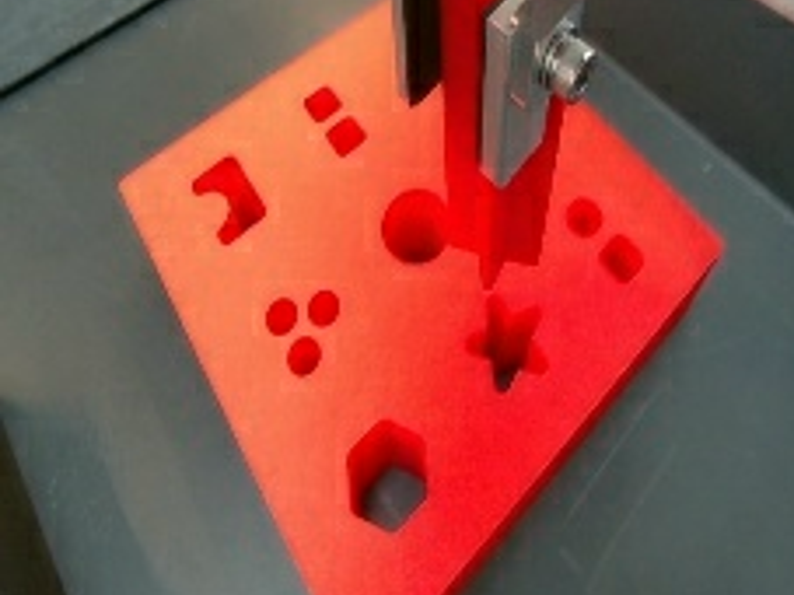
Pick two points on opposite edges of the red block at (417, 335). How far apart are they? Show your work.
Real span ≈ 23.4 cm
Endpoints: (204, 122), (551, 469)
Apparent span = √((551 − 204)² + (469 − 122)²) = 491 px
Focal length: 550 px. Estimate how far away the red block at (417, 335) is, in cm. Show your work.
Depth = focal length × real span ÷ apparent span = 550 × 23.4 ÷ 491 = 26.2 cm
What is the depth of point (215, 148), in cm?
30.6
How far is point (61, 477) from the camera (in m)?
0.28
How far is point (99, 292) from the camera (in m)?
0.32
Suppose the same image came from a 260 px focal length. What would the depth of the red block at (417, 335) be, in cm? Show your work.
Depth = focal length × real span ÷ apparent span = 260 × 23.4 ÷ 491 = 12.4 cm
